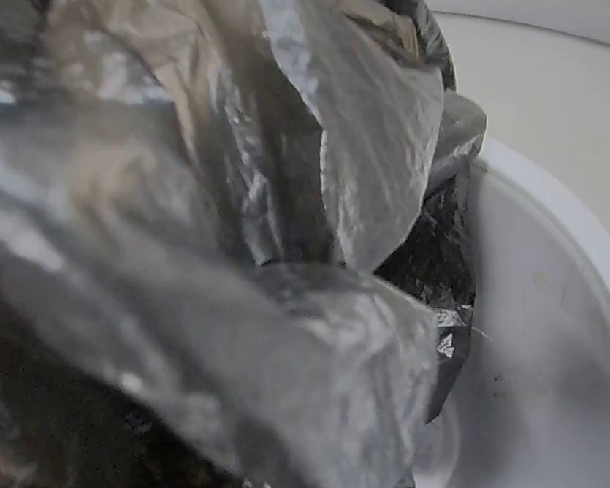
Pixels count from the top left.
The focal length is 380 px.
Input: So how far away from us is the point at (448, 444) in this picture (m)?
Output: 0.245
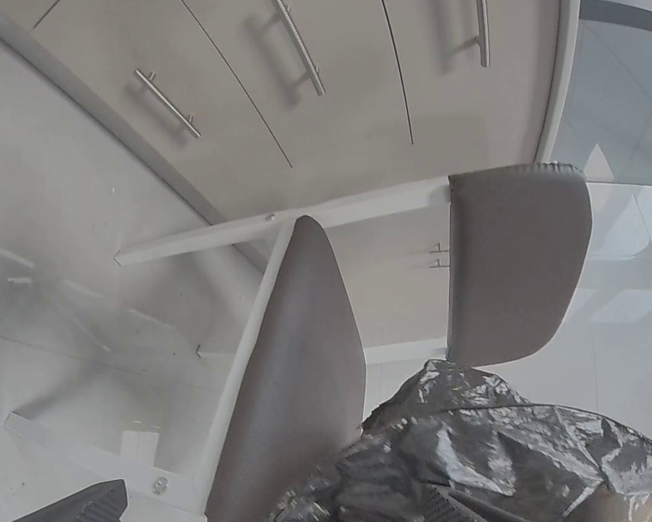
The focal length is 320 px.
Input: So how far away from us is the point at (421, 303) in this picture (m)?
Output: 1.115
